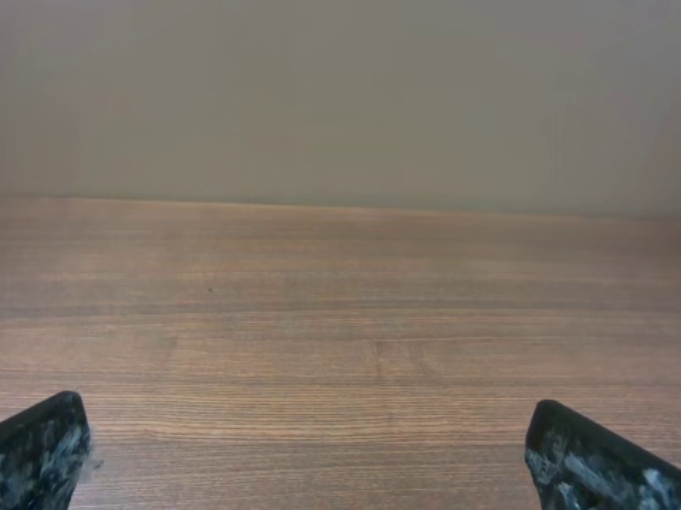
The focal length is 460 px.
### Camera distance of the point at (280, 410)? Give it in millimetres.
316

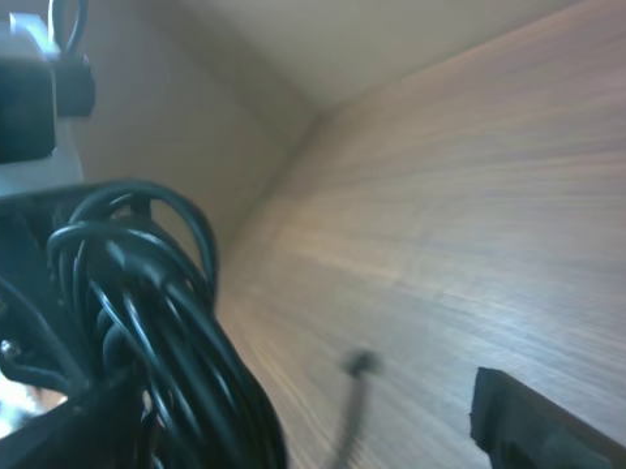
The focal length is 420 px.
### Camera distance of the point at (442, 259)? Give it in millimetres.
380

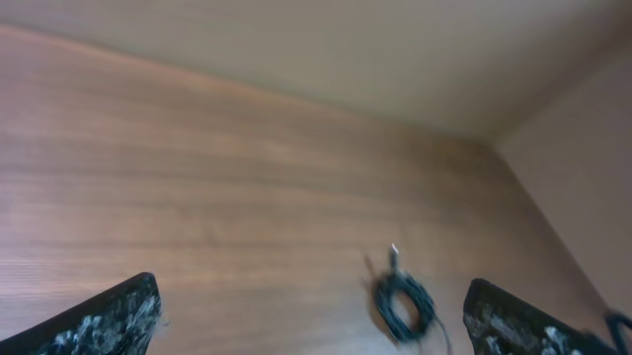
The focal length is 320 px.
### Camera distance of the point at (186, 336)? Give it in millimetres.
317

